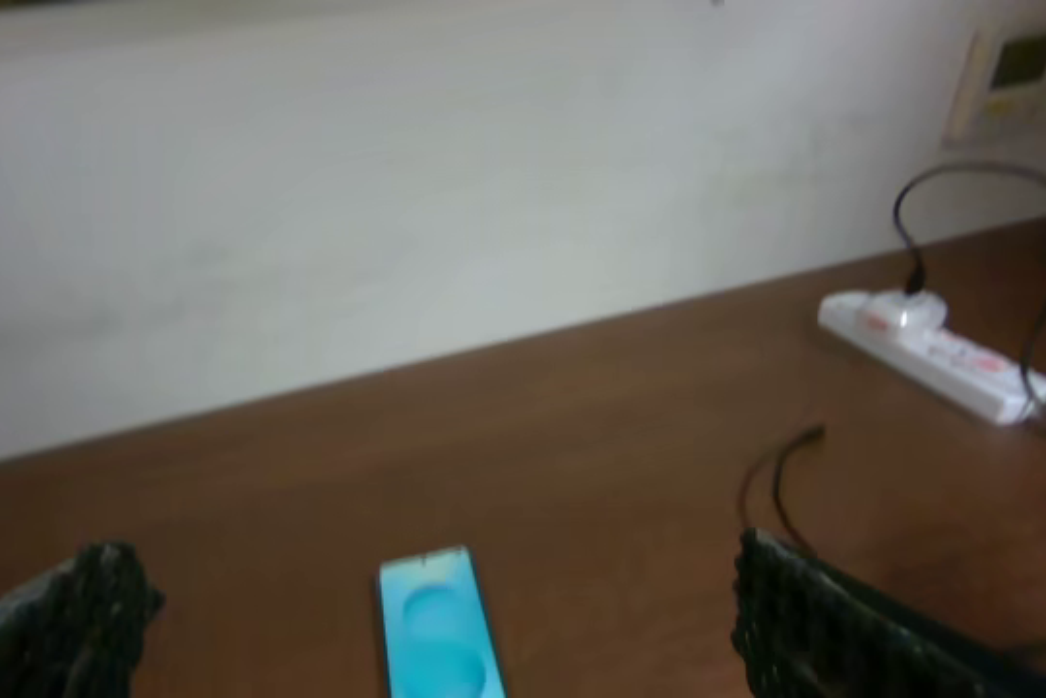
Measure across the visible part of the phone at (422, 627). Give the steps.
Real span ~ 6.7 cm
Endpoints: (385, 632), (485, 621)
Apparent span = sqrt((485 - 385)**2 + (632 - 621)**2) = 101 px
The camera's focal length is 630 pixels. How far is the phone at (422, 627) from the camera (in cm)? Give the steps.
Distance from the camera = focal length * real span / apparent span = 630 * 6.7 / 101 = 41.8 cm
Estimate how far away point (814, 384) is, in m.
0.606
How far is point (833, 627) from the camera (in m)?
0.074
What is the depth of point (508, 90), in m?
0.595
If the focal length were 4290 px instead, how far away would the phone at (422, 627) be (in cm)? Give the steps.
Distance from the camera = focal length * real span / apparent span = 4290 * 6.7 / 101 = 284.6 cm
